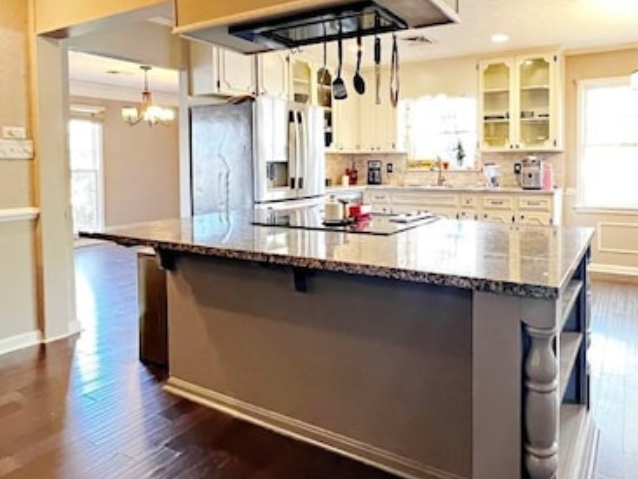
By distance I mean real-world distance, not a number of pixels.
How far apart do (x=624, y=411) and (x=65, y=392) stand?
2945mm

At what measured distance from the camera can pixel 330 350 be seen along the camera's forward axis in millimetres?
2159

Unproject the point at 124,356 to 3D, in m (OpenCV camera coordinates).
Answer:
(-1.20, 0.71, 3.45)

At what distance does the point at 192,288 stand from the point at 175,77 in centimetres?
499

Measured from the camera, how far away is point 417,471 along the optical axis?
1942mm

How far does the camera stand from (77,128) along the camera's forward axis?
24.5ft

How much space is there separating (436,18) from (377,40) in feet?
1.07

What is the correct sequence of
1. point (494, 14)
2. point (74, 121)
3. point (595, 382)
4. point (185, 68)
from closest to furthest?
point (595, 382) < point (494, 14) < point (185, 68) < point (74, 121)

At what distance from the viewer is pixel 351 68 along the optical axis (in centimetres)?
531

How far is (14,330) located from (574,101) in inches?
206

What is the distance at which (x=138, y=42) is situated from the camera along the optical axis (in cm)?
396

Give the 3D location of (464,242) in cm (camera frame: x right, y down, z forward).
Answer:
(59, 1, 180)

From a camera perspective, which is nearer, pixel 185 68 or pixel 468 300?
pixel 468 300

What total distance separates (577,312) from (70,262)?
3.49m

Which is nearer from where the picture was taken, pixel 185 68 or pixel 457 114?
pixel 185 68

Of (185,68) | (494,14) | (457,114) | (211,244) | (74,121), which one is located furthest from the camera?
(74,121)

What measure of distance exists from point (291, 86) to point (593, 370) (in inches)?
142

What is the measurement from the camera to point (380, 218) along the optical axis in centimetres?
260

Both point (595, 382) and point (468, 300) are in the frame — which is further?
point (595, 382)

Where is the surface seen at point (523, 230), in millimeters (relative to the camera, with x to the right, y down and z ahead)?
(943, -40, 2022)

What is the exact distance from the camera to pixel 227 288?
8.26 ft

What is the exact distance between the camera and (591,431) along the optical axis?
201 centimetres

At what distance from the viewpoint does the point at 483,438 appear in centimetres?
138
